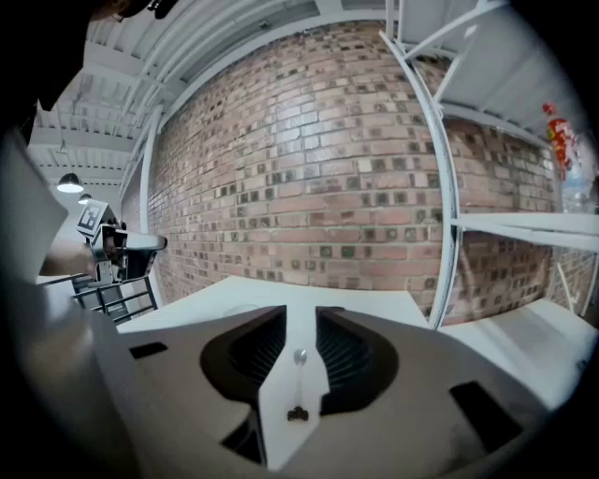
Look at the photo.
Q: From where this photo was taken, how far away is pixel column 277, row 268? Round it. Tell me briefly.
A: It's 61 centimeters away.
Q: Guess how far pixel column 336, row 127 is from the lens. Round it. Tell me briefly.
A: Roughly 45 centimeters from the viewpoint.
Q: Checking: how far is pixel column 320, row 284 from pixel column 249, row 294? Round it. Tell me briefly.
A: Roughly 29 centimeters in a straight line.
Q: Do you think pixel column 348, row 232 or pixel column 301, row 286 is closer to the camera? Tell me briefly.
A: Pixel column 348, row 232, it seems.
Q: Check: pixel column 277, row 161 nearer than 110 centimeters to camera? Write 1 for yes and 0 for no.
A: 1
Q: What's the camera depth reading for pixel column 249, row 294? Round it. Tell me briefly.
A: The depth is 52 centimeters.
